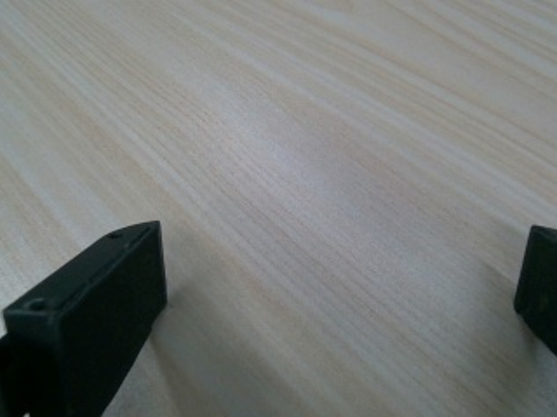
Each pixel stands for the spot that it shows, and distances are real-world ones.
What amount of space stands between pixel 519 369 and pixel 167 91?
5.29 inches

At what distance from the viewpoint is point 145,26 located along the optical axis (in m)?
0.152

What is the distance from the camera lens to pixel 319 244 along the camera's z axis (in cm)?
10.5

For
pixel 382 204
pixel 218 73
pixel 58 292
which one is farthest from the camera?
pixel 218 73

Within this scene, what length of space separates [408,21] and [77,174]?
133mm

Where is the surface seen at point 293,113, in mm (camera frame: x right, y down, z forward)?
(5, -32, 127)

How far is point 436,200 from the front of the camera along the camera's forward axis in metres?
0.110

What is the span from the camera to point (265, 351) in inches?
3.67

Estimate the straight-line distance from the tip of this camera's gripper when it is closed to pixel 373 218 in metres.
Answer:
0.013

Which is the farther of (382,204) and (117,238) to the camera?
(382,204)

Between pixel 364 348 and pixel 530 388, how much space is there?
40 mm

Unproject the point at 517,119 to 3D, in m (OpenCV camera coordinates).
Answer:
(0.081, -0.030, 0.122)

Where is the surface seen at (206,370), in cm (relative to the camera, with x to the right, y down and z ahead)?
(-1.7, 3.9, 9.2)

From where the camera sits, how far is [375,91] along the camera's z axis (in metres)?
0.130

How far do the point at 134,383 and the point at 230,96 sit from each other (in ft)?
0.301

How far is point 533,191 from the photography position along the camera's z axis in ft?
0.358

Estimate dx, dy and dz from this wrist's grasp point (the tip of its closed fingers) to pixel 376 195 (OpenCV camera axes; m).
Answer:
(0.013, -0.010, 0.000)

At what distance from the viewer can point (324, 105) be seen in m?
0.129

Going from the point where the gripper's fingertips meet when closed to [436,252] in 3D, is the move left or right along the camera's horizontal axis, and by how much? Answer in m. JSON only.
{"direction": "right", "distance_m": 0.028}

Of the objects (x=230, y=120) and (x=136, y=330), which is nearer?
(x=136, y=330)

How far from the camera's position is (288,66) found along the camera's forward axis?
13.8 cm

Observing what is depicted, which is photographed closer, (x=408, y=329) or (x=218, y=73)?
(x=408, y=329)

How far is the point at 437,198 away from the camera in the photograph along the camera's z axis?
4.33 inches

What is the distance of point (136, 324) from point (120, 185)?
57 mm

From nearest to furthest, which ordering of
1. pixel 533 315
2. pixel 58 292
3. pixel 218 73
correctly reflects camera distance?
1. pixel 58 292
2. pixel 533 315
3. pixel 218 73

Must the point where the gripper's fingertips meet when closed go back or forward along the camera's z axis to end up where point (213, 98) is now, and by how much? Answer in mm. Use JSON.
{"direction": "forward", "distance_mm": 21}
